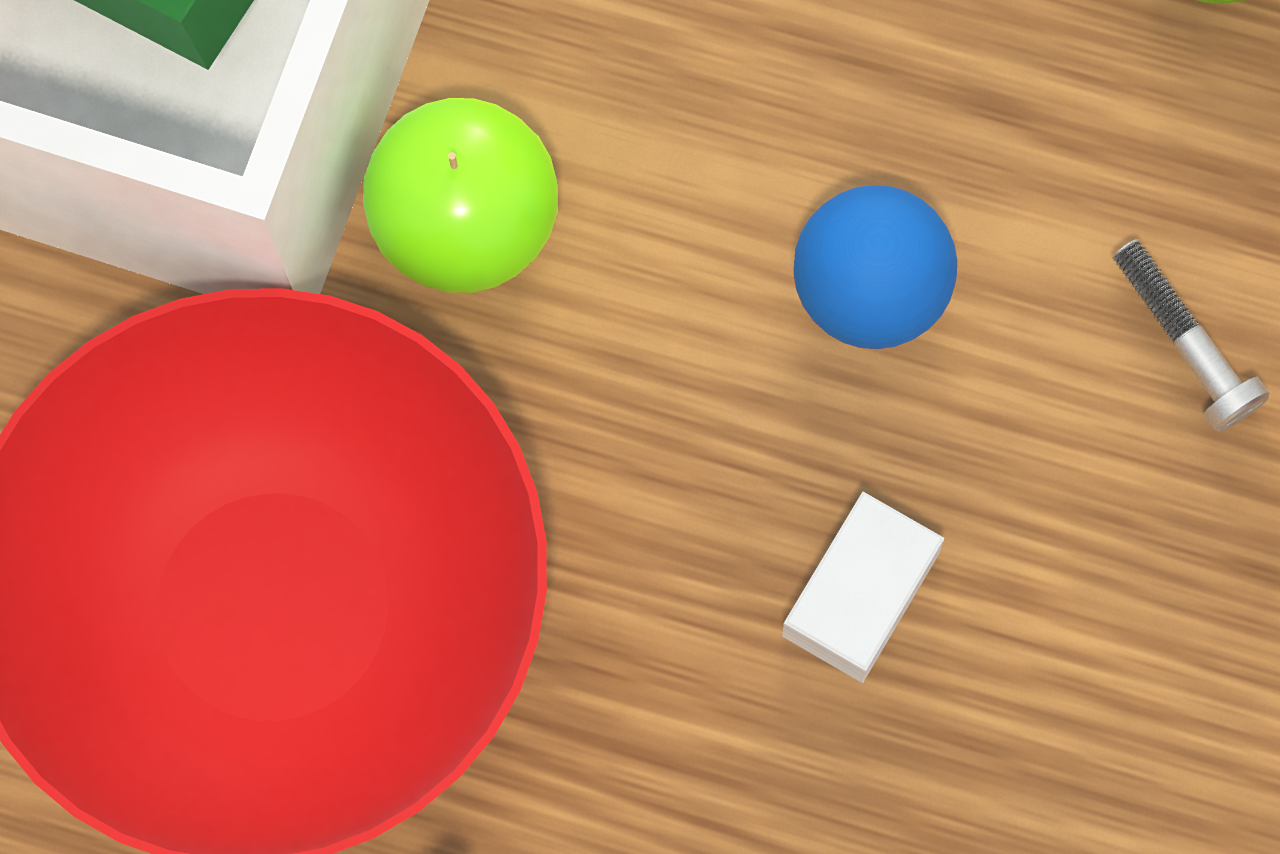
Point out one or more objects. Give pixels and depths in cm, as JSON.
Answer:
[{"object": "bolt", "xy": [1191, 341], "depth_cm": 114.8}, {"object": "bowl", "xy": [260, 575], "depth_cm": 114.6}]

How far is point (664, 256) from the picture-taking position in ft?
3.862

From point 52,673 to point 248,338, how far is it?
132mm

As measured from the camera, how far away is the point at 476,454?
112.1 centimetres

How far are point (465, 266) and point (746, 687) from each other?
0.174m

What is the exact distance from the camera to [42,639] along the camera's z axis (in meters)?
1.120

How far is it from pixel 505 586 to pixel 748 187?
17.7 cm

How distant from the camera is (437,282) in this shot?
3.738 feet

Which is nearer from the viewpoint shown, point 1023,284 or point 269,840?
point 269,840

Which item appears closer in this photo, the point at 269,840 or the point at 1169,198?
the point at 269,840

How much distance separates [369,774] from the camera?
3.646 feet

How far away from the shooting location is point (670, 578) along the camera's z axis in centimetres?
114.7

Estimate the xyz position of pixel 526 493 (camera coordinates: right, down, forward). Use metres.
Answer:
(-0.038, 0.022, 1.096)

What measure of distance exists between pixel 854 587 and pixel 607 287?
0.145m

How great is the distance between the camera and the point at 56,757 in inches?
43.03

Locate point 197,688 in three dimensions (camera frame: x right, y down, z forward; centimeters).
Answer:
(-15.2, 9.0, 113.6)

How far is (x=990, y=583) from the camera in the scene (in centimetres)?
114.4
